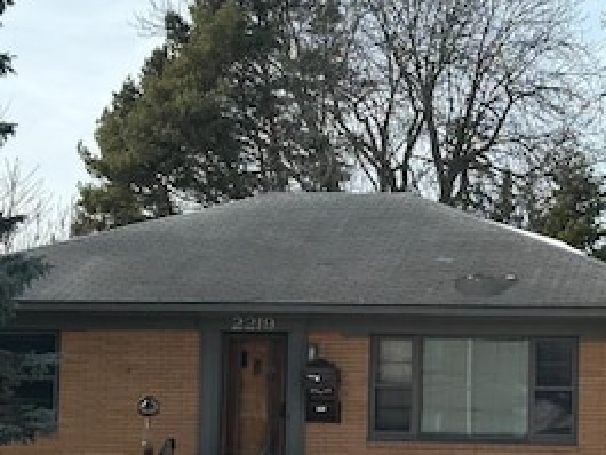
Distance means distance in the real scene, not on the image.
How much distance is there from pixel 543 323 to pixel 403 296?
6.49 ft

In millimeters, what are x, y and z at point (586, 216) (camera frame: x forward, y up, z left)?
(46810, 372, -8680)

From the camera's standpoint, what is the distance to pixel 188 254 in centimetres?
2403

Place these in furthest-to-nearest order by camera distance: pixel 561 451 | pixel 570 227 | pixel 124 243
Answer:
pixel 570 227
pixel 124 243
pixel 561 451

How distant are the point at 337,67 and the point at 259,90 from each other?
2.82m

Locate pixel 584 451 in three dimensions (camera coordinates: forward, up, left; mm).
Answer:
(20857, -3081, -3868)

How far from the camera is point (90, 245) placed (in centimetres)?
2485

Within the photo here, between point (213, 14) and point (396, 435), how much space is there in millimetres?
28599

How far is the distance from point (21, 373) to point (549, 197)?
30617 mm

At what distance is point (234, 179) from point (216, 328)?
2540 centimetres

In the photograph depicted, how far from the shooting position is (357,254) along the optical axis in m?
23.5

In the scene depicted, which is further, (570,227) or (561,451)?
(570,227)

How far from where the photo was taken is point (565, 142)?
46.7 metres

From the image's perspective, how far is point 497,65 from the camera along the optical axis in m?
46.9

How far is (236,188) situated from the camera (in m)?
47.3

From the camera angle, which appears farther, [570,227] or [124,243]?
[570,227]

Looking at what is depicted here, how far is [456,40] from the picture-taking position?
47.1 meters

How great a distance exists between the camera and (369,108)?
47.8 metres

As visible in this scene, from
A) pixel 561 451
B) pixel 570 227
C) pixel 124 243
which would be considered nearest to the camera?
pixel 561 451

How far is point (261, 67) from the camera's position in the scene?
49055 mm

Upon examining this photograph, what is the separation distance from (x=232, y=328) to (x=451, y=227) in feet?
14.0

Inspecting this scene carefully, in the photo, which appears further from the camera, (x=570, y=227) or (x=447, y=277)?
(x=570, y=227)

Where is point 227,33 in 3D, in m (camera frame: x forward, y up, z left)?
(47.38, 5.84, 2.24)
